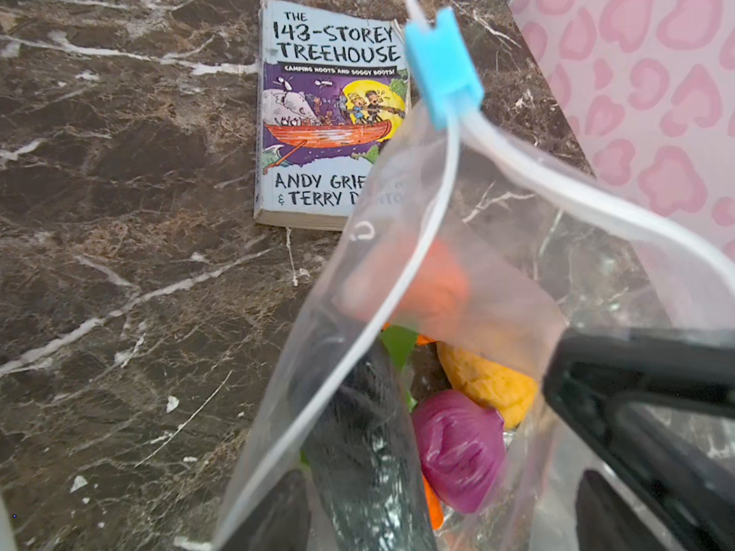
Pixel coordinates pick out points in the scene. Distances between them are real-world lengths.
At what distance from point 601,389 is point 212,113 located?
345 mm

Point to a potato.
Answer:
(487, 385)

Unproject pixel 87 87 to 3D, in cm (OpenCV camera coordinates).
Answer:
(-19.1, -12.5, 32.3)

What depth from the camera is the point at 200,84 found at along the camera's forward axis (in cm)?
35.1

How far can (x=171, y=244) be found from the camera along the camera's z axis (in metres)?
0.306

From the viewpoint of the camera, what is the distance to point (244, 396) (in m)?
0.291

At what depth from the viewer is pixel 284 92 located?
1.145 ft

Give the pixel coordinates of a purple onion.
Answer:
(458,450)

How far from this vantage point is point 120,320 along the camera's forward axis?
28.4cm

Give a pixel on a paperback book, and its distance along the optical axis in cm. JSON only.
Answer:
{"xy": [325, 101], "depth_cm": 35.6}

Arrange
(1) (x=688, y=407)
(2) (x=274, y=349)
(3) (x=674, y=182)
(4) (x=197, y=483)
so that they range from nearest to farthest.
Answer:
1. (1) (x=688, y=407)
2. (4) (x=197, y=483)
3. (2) (x=274, y=349)
4. (3) (x=674, y=182)

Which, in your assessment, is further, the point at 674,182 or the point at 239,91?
the point at 674,182

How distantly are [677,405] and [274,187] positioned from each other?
0.292 meters

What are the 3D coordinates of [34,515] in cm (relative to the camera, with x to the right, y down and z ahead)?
(-16.3, 11.2, 24.5)

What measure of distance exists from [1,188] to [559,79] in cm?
63.3

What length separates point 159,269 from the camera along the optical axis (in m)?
0.299

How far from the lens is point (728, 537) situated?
70 millimetres

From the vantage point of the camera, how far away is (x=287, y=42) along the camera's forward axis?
366 mm

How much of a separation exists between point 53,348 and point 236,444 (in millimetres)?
113
